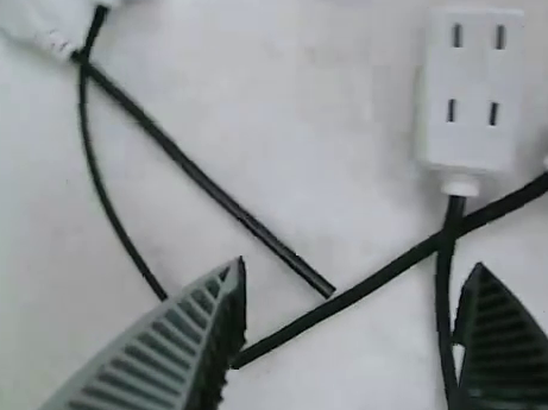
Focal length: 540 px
(1) Which is nearer to the camera, would you say: the white two-prong plug at pixel [26, 6] or the white rectangular plastic outlet socket at pixel [473, 84]? Reply in plain English.
Solution: The white rectangular plastic outlet socket, by the look of it.
(2) What's your best estimate of how long the white rectangular plastic outlet socket at pixel [473, 84] is? Tell me briefly.
Solution: Around 4.8cm, longest side.
